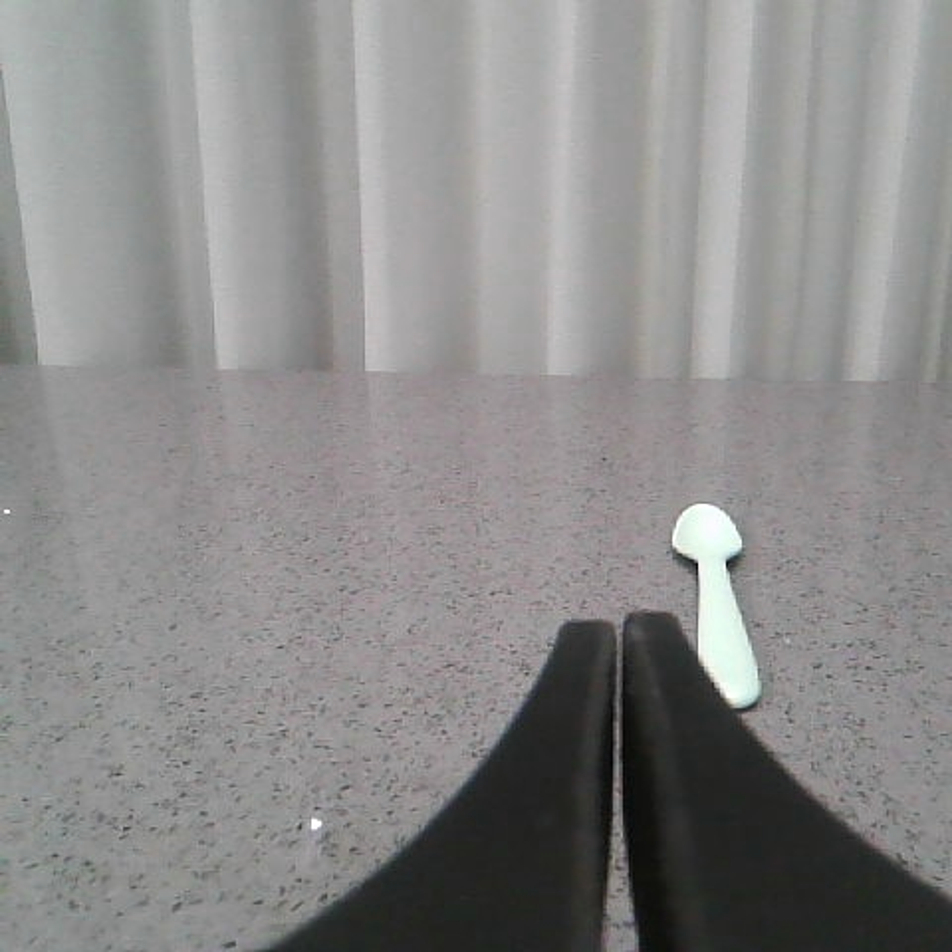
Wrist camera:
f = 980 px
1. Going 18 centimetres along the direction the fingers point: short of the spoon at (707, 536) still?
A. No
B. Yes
B. Yes
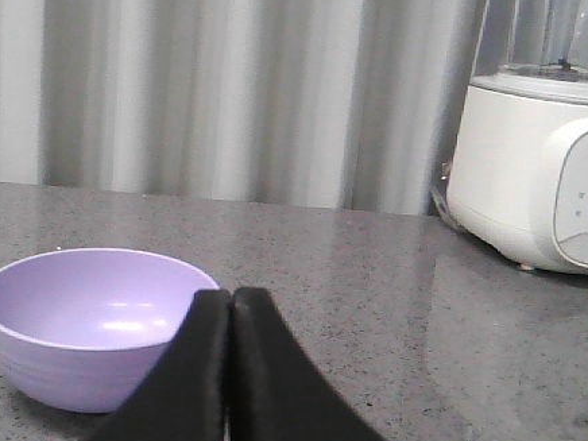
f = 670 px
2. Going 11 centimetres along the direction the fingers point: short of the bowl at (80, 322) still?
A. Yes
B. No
A. Yes
